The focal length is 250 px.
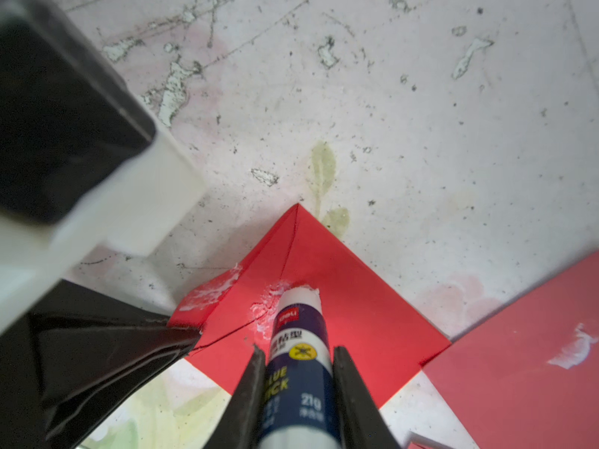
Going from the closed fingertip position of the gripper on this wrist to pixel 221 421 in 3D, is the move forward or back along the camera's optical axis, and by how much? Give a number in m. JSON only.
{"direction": "back", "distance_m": 0.036}

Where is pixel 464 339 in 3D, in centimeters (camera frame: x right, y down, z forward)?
(9.1, 5.9, 14.1)

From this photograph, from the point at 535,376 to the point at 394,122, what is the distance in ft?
0.50

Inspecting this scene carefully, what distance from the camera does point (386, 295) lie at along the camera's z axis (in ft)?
0.46

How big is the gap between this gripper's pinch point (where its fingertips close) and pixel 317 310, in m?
0.03

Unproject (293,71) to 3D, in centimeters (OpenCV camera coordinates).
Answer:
(-0.3, -7.1, 12.4)

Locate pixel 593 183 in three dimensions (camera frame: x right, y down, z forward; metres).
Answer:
(0.145, -0.019, 0.126)

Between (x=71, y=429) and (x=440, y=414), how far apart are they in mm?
184

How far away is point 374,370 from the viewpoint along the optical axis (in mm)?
148

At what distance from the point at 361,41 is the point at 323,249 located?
97 mm

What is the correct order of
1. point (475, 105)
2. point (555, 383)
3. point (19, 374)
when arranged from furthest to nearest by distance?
point (555, 383), point (475, 105), point (19, 374)

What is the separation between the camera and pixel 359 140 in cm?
12.8

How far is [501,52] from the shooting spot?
0.12 metres

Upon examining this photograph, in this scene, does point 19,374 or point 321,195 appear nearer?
point 19,374

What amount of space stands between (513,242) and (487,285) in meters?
0.02

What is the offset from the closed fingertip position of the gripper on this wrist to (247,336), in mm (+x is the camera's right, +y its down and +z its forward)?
(-30, 12, 52)

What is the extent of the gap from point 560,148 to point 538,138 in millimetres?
12

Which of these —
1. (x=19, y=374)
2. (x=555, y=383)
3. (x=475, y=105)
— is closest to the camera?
(x=19, y=374)

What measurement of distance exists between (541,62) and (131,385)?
0.24m

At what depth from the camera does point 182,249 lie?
14.2cm

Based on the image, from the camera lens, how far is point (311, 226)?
0.444 ft

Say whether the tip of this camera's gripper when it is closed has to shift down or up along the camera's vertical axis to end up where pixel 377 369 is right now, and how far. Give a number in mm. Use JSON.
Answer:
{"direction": "down", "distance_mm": 29}

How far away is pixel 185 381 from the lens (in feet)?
0.51

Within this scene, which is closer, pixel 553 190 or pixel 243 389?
pixel 243 389

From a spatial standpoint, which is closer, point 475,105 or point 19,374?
point 19,374

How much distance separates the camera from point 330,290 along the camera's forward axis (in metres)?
0.14

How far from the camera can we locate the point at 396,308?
14.1cm
